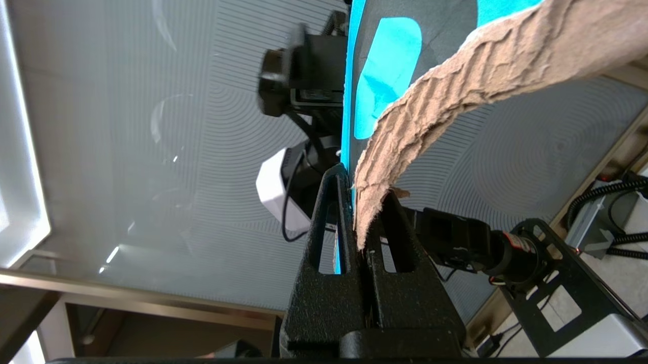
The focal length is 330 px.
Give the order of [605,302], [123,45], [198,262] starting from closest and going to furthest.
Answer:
[605,302] → [123,45] → [198,262]

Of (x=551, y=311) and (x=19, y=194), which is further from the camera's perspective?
(x=19, y=194)

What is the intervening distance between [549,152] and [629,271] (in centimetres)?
34.2

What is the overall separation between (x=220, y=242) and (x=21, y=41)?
0.61 m

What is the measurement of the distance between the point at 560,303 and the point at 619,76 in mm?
588

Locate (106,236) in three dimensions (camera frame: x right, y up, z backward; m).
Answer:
(-0.601, -0.152, -0.898)

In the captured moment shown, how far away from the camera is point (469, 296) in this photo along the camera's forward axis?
99.8 centimetres

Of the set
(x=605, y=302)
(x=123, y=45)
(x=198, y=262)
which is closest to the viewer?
(x=605, y=302)

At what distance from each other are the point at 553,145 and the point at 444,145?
28.4cm

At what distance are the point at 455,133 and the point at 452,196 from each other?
0.18m

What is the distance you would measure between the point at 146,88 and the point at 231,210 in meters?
0.35

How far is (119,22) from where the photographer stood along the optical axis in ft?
2.14

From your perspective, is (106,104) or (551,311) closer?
(551,311)

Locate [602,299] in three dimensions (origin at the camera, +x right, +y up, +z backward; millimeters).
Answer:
(369, -156, -423)

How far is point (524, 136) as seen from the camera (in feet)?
2.68

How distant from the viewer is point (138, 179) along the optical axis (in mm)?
817

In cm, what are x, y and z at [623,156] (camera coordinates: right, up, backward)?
(77.3, 6.7, -82.7)

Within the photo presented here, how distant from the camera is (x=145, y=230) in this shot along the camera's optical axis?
0.89m

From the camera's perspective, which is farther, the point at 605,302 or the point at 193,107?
the point at 193,107

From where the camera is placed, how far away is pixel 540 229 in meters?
0.55

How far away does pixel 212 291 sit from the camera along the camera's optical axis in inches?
40.47

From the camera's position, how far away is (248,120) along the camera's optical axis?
75.0cm

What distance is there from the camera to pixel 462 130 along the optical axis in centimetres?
81.0
